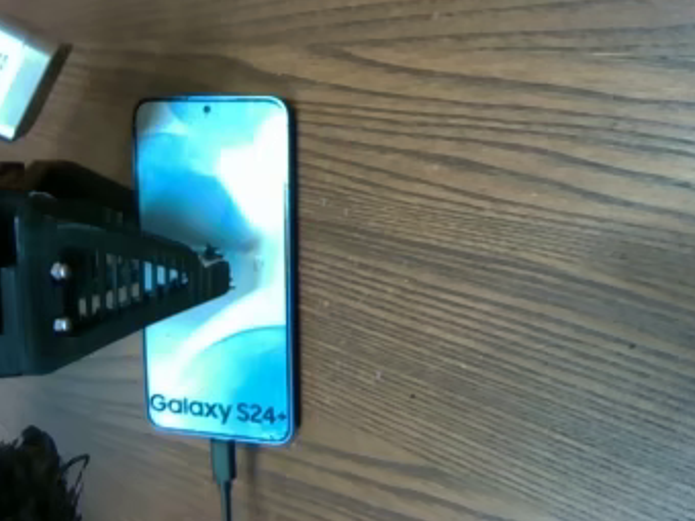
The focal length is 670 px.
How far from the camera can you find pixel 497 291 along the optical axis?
0.239 m

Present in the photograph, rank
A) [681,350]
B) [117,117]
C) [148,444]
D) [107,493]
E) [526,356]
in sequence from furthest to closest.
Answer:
[107,493], [148,444], [117,117], [526,356], [681,350]

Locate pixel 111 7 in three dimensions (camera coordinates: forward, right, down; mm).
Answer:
(367, -128, -138)

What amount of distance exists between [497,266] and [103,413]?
0.298 metres

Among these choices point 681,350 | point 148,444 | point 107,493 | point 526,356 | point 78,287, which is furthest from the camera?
point 107,493

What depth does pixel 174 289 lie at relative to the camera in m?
0.278

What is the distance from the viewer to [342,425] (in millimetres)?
300

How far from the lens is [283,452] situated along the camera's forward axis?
328 millimetres

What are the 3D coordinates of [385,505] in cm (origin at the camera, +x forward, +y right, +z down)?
(29.0, 1.7, 10.5)

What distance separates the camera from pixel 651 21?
0.623 ft

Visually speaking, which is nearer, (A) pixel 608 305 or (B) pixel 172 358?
(A) pixel 608 305

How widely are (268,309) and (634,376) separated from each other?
0.524 ft

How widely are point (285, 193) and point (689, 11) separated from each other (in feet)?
0.567

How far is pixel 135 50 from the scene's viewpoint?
1.173 ft

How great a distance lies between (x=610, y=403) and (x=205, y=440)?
0.741 ft

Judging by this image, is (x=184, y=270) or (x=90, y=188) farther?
(x=90, y=188)

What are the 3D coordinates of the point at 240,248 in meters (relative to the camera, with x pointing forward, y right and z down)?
(0.304, -0.047, -0.006)

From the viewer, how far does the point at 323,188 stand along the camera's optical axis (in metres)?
0.286

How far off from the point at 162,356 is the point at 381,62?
6.94 inches

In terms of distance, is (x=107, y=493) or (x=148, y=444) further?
(x=107, y=493)

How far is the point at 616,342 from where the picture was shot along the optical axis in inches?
8.38

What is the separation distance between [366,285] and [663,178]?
126 millimetres

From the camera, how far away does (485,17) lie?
225 millimetres
